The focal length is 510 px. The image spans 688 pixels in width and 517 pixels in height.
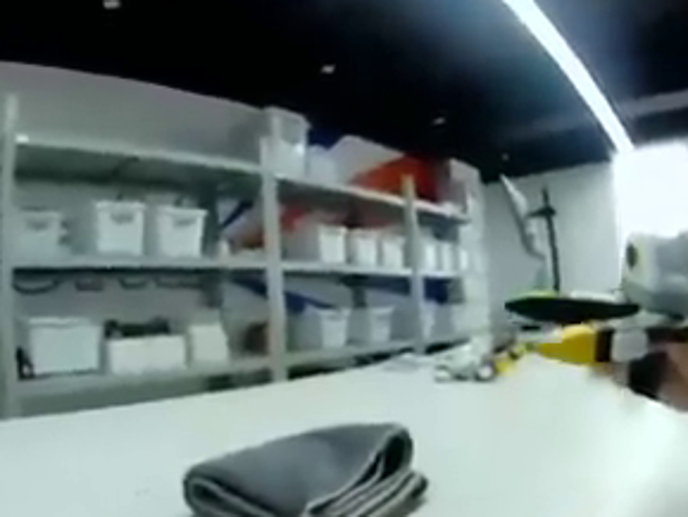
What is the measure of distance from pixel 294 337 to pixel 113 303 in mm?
1347

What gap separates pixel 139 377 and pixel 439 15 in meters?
2.877

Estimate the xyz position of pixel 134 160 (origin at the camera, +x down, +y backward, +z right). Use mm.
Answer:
(-526, -2416, -1051)

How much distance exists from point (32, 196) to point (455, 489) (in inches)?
105.96

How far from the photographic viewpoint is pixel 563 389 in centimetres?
104.6

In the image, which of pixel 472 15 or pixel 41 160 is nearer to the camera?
pixel 41 160

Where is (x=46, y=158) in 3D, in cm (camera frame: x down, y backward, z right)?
(-53.2, -213.1, -141.2)

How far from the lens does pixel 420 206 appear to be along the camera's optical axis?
14.533 feet

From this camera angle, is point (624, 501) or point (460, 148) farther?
point (460, 148)

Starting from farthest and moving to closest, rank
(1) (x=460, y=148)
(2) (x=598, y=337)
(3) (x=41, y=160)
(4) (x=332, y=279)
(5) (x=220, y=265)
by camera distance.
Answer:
(1) (x=460, y=148), (4) (x=332, y=279), (5) (x=220, y=265), (3) (x=41, y=160), (2) (x=598, y=337)

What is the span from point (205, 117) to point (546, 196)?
243.5 centimetres

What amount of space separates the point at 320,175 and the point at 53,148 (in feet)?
6.127

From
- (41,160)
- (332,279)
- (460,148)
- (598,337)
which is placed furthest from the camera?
(460,148)

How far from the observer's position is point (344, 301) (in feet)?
14.543

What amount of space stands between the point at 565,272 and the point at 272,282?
14.588 ft

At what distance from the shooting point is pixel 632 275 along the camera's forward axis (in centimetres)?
40.3

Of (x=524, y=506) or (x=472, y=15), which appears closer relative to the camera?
(x=524, y=506)

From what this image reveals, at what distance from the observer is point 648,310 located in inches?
14.82

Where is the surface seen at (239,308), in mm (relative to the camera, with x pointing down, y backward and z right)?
(345, -3450, -725)

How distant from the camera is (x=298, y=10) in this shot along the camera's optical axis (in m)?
2.832

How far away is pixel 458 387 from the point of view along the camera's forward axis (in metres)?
1.196

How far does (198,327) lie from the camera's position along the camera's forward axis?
2.786 metres

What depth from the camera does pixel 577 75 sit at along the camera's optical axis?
3553 mm
